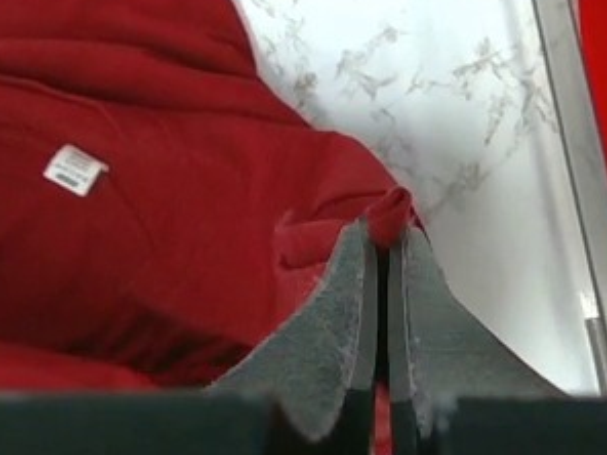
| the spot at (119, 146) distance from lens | 422mm |
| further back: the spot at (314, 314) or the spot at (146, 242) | the spot at (146, 242) |
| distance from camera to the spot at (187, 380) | 406mm |
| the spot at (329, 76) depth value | 404mm |
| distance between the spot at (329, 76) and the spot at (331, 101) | 13mm |
